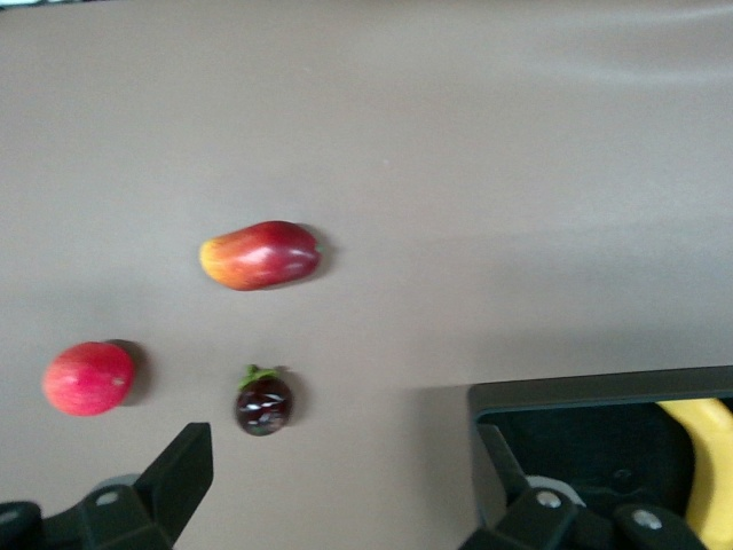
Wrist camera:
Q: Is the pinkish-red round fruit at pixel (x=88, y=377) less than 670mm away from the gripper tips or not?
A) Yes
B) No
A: A
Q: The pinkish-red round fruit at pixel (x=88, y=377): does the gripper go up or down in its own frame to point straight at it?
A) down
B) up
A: A
